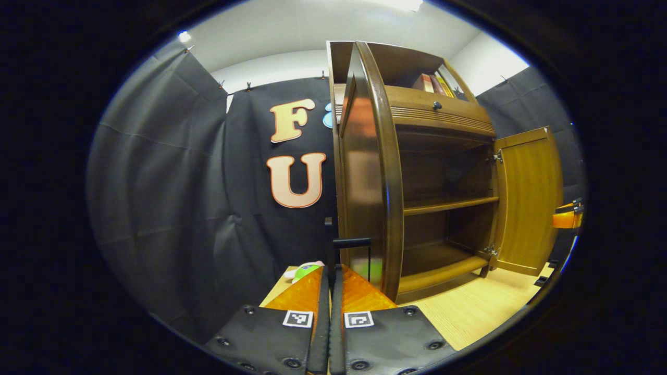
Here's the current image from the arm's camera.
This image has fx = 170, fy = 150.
The surface at <285, 302> lies at roughly 76 mm from the camera.
Comparing the surface at <457, 170> and the surface at <273, 259>, the smaller distance from the camera belongs to the surface at <457, 170>.
The distance from the camera to the surface at <363, 286> is 101 mm.
The camera is separated from the surface at <270, 129> by 882 mm.
From the look of it, the surface at <320, 145> is 868 mm from the camera.
The surface at <231, 274> lies at roughly 638 mm from the camera.
The surface at <273, 259> lies at a distance from the surface at <285, 302> of about 994 mm.
